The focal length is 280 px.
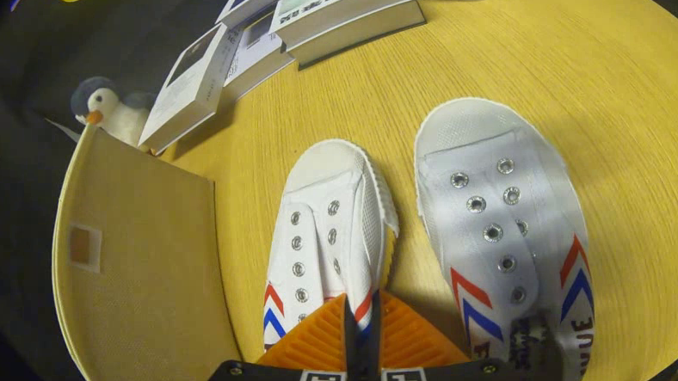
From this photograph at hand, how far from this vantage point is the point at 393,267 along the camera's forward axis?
18.7cm

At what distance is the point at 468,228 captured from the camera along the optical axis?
0.123 metres

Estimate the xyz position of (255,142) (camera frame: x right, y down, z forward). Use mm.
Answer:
(-98, -63, 314)

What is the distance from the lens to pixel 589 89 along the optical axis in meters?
0.140

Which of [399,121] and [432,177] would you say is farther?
[399,121]

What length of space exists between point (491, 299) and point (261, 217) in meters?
0.218

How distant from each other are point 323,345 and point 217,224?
24.5 centimetres

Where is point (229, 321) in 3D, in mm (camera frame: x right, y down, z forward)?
(-113, 149, 240)

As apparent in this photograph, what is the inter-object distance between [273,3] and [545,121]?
38.2cm

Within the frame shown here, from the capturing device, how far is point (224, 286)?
0.262 m

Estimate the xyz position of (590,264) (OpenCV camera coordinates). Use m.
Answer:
(0.154, 0.054, 0.117)

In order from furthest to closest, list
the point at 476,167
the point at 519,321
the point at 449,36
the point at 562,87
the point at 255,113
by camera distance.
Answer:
the point at 255,113 → the point at 449,36 → the point at 562,87 → the point at 476,167 → the point at 519,321

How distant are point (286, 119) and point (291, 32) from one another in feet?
0.370

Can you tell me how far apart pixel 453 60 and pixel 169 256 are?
32.9 cm

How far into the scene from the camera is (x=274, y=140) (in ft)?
0.971

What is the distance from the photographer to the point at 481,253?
11.5cm

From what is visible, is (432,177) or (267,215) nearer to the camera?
(432,177)

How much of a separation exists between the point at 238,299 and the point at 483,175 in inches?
9.77

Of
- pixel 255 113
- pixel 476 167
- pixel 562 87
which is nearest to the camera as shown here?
pixel 476 167

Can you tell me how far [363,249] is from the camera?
0.136 m

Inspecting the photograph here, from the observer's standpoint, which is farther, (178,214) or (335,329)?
(178,214)

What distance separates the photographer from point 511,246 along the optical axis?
10.9 centimetres

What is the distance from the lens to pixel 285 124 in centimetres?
29.6
